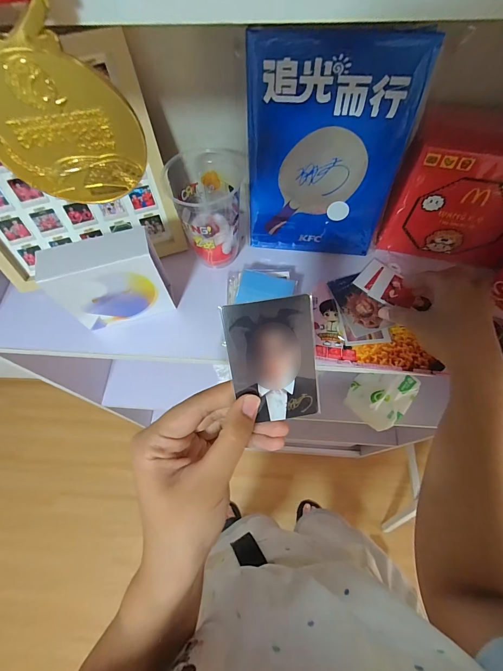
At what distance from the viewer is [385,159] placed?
32.7 centimetres

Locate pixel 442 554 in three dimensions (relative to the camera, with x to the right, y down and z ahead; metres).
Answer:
(0.185, 0.213, 0.310)

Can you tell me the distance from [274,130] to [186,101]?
0.364 ft

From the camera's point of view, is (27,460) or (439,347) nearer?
(439,347)

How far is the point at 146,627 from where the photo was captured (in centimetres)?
21.2

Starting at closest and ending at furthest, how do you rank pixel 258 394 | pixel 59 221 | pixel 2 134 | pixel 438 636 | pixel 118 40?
pixel 2 134 < pixel 258 394 < pixel 438 636 < pixel 118 40 < pixel 59 221

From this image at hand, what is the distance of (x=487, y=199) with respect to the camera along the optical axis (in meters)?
0.337

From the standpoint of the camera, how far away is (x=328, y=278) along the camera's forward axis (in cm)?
42.1

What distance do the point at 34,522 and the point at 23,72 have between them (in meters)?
2.306

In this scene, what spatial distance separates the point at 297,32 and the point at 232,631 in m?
0.487

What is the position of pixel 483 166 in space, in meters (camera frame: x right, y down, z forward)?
(0.226, -0.165, 0.311)

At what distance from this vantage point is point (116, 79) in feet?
1.018

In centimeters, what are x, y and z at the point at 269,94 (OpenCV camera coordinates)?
(1.6, -22.4, 29.7)

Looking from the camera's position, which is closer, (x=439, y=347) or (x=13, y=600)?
(x=439, y=347)

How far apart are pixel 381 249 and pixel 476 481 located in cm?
30.6

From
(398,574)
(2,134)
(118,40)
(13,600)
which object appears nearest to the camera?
(2,134)

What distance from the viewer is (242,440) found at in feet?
0.665

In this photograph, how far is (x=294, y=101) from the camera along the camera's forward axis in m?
0.299

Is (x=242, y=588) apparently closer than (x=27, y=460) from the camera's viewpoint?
Yes

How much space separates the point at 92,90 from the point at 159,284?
24.9 centimetres

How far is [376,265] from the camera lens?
0.426 m

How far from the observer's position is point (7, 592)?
1.590m

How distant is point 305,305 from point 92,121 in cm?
13.6
